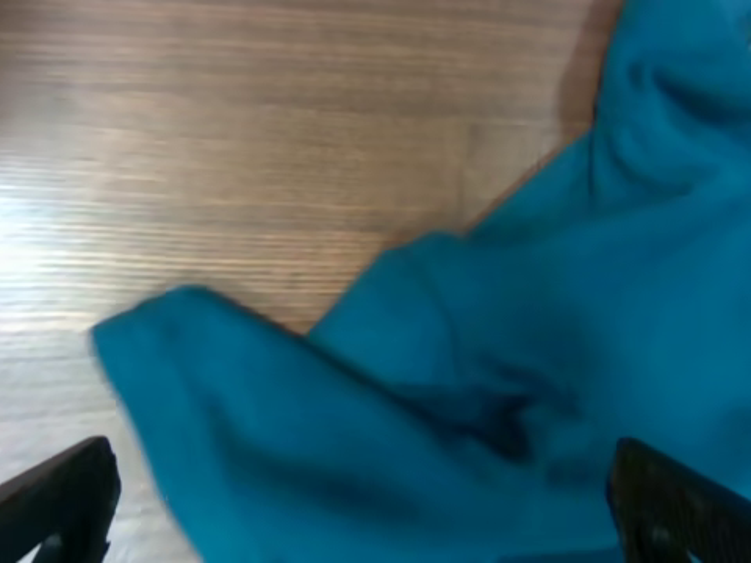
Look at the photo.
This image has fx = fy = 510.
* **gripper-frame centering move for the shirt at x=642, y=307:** right by 14 centimeters / down by 5 centimeters
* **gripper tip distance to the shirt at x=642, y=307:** 21 centimeters
